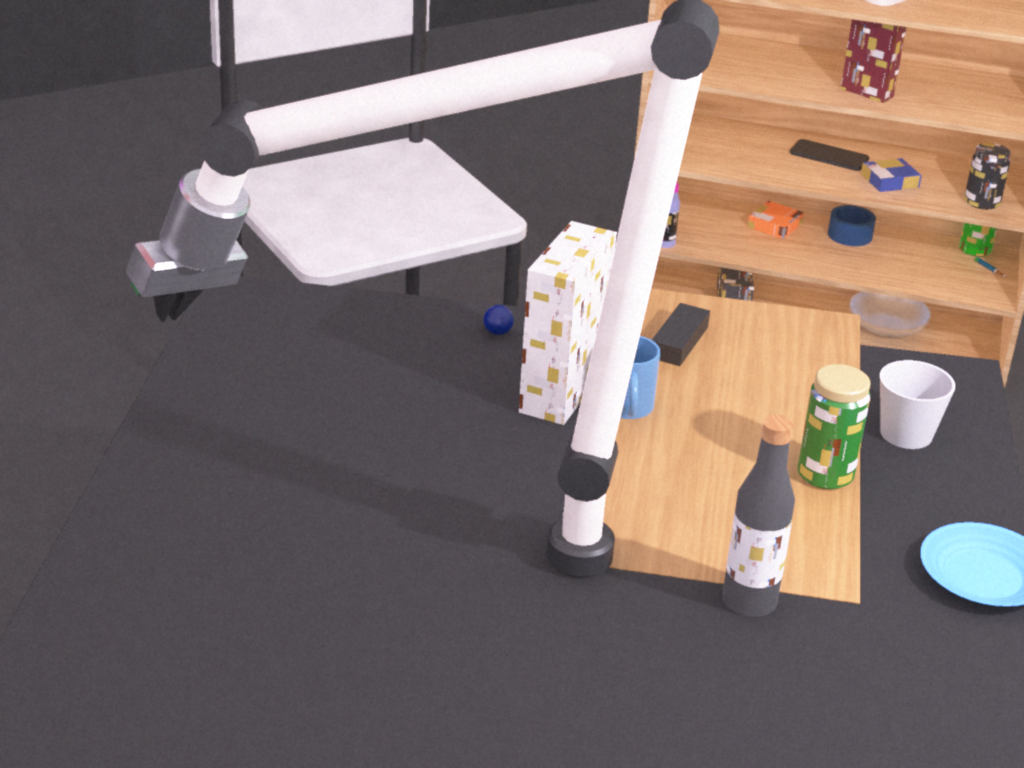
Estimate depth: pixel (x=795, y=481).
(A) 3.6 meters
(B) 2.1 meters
(B) 2.1 meters
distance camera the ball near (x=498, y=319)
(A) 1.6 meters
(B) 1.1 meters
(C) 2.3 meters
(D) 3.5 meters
(C) 2.3 meters
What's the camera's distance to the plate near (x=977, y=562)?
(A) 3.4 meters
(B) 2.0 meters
(B) 2.0 meters
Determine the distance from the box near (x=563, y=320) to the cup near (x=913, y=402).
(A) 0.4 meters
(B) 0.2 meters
(A) 0.4 meters
